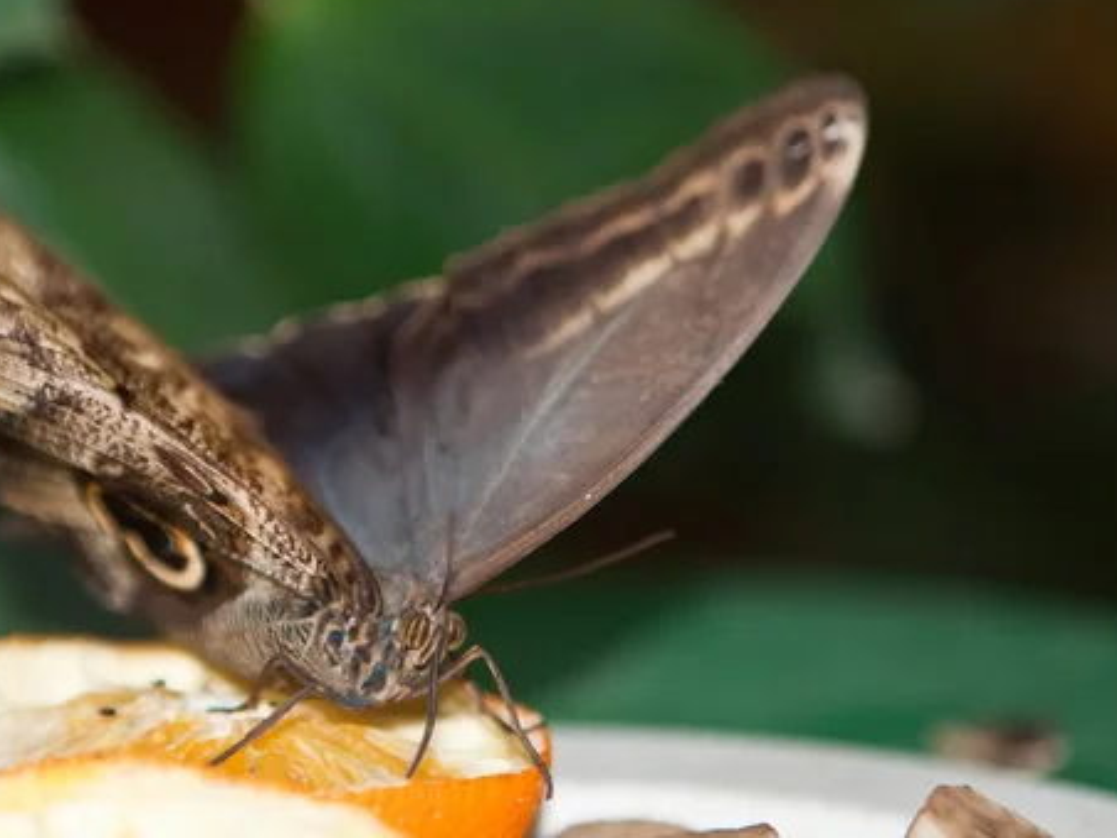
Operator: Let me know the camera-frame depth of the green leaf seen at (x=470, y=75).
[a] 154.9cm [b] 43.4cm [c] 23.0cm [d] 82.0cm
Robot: [b]
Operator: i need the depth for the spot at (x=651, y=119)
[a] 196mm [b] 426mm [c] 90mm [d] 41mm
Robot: [b]
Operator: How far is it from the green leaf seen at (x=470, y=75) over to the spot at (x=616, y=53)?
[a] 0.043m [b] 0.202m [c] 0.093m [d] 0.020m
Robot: [d]
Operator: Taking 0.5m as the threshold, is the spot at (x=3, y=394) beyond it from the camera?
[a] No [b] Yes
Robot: [a]
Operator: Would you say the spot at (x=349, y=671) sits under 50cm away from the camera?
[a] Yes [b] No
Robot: [a]
